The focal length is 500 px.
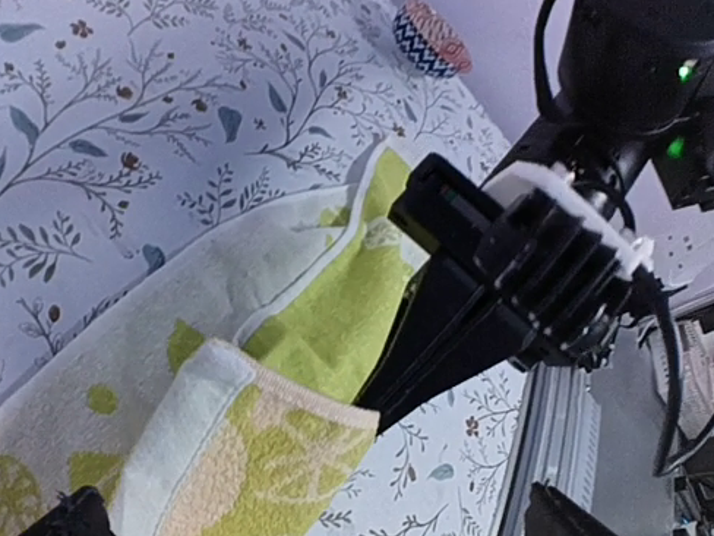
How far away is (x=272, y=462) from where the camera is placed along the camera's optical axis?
0.522 feet

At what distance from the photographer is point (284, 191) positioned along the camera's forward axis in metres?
0.34

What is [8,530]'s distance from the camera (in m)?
0.15

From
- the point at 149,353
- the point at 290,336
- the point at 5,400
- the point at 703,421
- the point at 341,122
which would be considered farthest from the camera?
the point at 703,421

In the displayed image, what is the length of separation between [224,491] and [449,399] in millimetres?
255

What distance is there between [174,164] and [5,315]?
0.14m

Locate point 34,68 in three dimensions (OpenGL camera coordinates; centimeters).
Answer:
(-18.9, 12.0, -23.6)

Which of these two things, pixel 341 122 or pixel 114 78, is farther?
pixel 341 122

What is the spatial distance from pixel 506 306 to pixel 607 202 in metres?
0.07

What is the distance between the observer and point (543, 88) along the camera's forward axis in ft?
0.72

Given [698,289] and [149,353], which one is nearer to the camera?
[149,353]

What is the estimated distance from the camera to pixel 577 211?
98 millimetres

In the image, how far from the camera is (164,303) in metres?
0.24

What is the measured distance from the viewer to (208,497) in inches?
5.86

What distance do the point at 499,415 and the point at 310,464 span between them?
0.29 m

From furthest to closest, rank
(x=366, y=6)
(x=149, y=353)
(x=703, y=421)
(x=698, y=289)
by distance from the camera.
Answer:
1. (x=703, y=421)
2. (x=698, y=289)
3. (x=366, y=6)
4. (x=149, y=353)

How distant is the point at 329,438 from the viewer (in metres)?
0.17

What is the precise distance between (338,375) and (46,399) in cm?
15.8

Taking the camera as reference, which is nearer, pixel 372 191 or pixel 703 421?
pixel 372 191

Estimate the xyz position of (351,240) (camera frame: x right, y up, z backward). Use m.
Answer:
(-0.004, 0.019, -0.346)

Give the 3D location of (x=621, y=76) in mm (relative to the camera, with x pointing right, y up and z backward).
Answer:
(95, 67, -153)

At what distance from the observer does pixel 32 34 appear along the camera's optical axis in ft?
0.79

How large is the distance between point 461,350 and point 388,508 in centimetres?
17.1
